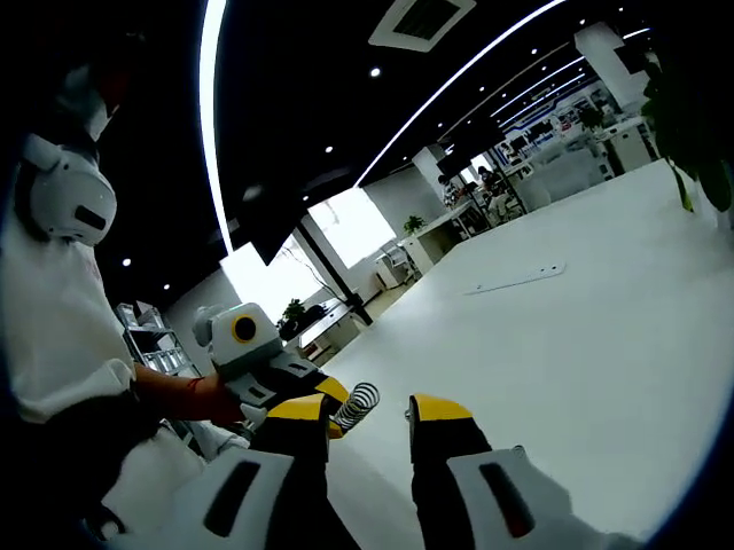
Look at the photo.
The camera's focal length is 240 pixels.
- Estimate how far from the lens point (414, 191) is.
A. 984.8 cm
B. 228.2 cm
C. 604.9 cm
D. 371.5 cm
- C
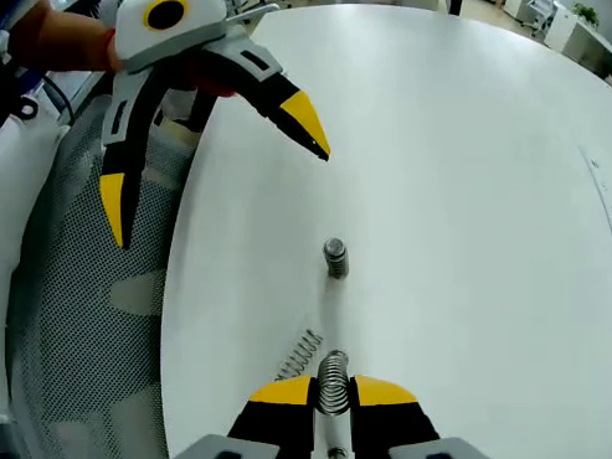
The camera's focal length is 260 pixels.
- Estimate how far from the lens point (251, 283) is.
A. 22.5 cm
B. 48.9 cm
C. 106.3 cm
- A
